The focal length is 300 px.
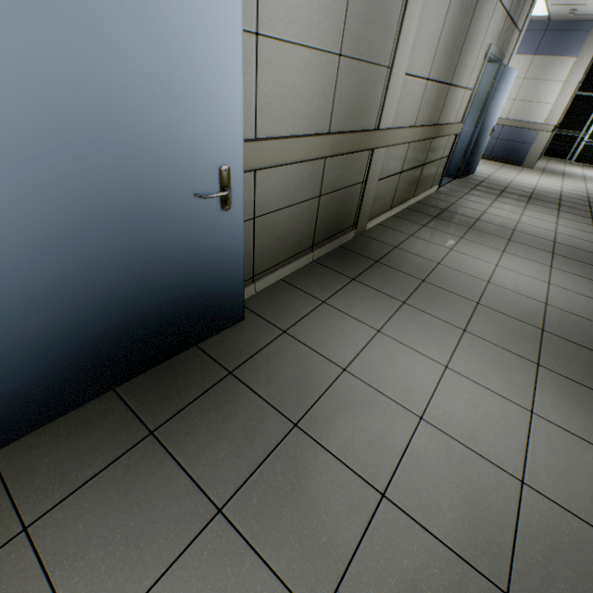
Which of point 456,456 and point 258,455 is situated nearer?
point 258,455

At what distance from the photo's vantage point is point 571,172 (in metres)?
9.05

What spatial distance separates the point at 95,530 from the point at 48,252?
41.8 inches

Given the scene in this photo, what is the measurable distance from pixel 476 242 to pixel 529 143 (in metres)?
7.62

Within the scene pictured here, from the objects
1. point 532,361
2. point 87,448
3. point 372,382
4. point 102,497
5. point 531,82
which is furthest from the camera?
point 531,82

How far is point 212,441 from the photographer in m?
1.44

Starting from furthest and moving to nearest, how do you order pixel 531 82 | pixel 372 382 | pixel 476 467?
1. pixel 531 82
2. pixel 372 382
3. pixel 476 467

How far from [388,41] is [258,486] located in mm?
3279

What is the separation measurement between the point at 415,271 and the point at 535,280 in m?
1.31

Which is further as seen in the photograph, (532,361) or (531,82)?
(531,82)

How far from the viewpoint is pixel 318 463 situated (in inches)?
55.2

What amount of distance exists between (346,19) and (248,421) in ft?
8.45

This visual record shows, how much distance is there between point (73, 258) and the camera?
1.15 metres

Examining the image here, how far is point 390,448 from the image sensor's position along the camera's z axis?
58.9 inches

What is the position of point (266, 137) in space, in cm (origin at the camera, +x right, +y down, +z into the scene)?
(-19, -98, 182)

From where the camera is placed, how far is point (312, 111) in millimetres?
2086

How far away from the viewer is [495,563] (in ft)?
3.81

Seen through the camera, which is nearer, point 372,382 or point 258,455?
point 258,455

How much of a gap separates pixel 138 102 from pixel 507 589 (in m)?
2.25

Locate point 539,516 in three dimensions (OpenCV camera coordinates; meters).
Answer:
(1.08, 0.97, 1.31)

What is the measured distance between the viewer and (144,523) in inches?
45.6

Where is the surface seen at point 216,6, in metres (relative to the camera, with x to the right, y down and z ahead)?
(-0.30, -1.09, 1.11)

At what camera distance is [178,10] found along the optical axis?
103 cm
